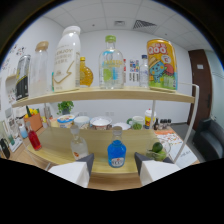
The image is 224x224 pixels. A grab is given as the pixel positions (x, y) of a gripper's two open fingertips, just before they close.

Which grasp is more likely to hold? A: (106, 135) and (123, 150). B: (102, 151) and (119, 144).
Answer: A

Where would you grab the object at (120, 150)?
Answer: [[106, 143], [127, 143]]

